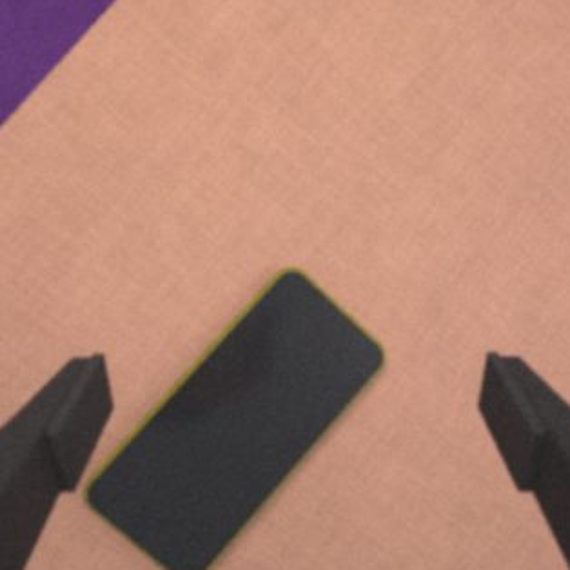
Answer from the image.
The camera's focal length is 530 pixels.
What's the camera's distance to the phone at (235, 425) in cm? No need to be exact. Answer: 24
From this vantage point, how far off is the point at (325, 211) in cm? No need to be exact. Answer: 26
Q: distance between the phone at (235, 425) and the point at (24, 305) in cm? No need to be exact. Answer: 11
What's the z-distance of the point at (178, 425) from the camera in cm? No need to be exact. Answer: 24
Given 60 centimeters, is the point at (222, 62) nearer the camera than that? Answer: yep
